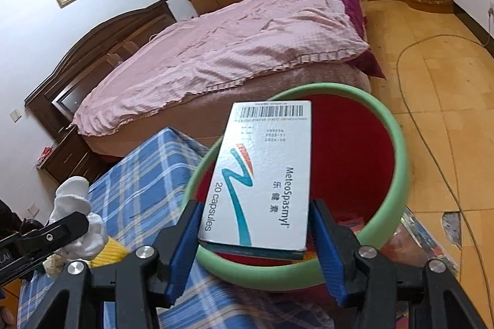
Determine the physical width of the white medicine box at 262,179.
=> About 48 mm.
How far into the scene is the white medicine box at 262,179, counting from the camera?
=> About 116 mm.
